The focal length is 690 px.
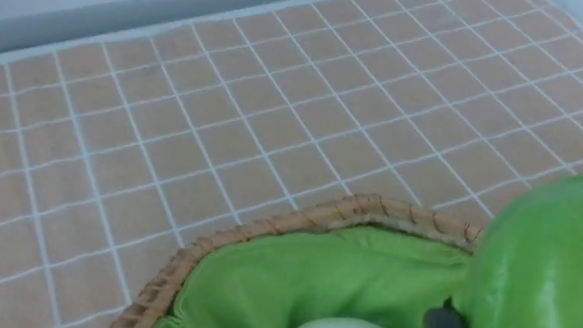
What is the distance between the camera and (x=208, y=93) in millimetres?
588

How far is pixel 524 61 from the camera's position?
0.622 m

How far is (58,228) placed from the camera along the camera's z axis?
0.470 m

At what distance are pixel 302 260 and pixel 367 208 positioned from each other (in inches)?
1.49

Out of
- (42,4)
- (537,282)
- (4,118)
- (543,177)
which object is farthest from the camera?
(42,4)

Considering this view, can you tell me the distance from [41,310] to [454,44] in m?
0.429

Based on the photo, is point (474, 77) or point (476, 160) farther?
point (474, 77)

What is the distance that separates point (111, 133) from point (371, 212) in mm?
300

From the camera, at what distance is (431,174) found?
50.8cm

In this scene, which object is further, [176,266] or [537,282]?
[176,266]

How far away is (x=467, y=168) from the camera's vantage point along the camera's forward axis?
1.679ft

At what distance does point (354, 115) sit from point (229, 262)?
297 mm

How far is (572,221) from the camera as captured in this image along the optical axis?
4.30 inches

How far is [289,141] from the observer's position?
53.8 cm

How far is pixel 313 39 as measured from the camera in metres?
0.656

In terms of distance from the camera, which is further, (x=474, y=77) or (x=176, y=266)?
(x=474, y=77)

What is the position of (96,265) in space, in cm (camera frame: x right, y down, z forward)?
(-12.4, 6.5, 44.4)

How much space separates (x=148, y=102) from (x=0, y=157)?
12.0cm

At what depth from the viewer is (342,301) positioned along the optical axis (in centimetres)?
31.9

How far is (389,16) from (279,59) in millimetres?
134

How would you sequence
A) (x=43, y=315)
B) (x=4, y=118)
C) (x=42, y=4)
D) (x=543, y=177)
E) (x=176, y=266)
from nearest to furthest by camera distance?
1. (x=176, y=266)
2. (x=43, y=315)
3. (x=543, y=177)
4. (x=4, y=118)
5. (x=42, y=4)

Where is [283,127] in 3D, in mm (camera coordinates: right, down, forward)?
(-6, -29, 552)

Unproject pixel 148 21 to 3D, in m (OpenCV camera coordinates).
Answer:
(-0.143, -0.143, 0.708)
